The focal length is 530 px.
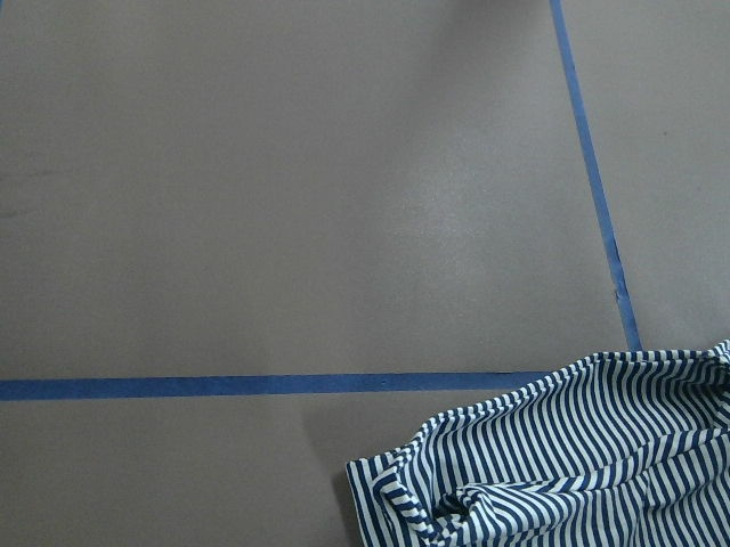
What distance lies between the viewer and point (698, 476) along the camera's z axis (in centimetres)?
30.4

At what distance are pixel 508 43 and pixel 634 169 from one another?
0.134m

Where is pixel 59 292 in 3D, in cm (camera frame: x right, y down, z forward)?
(-15.9, 0.8, 27.5)

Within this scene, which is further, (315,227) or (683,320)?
(683,320)

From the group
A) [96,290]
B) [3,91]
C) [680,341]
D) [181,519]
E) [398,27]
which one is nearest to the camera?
[181,519]

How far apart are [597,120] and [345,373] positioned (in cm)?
27.4

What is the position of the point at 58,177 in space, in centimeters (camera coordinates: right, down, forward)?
(-17.2, -5.6, 29.6)

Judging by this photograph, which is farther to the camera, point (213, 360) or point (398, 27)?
point (398, 27)

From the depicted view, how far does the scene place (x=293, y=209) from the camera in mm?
320

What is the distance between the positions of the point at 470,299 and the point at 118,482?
8.40 inches

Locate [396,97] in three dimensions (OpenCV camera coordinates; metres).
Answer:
(0.021, -0.123, 0.365)

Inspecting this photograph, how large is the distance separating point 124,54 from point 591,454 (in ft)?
1.214

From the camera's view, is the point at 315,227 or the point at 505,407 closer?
the point at 505,407

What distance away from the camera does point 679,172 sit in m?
0.400

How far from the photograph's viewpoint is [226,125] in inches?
12.97

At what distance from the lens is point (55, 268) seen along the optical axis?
0.279 meters

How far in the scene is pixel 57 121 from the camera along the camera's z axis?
307 mm

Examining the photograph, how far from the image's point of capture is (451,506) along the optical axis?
0.891ft

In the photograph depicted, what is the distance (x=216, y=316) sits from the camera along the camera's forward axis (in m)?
0.288

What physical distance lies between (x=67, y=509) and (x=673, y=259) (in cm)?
39.4

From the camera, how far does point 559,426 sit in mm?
304

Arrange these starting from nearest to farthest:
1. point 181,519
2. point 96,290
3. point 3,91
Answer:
point 181,519 < point 96,290 < point 3,91

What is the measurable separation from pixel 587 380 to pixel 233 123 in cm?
26.5
